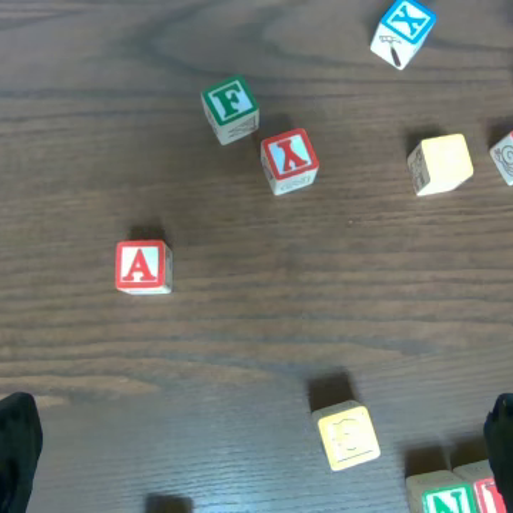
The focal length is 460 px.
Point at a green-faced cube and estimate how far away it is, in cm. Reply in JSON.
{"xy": [230, 101], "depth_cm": 30.6}
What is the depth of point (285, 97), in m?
0.341
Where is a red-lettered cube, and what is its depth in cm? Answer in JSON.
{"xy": [144, 264], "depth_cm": 28.5}
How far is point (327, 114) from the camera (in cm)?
33.9
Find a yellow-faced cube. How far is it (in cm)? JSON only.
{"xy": [344, 419], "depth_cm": 27.0}
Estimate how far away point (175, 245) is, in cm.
32.0
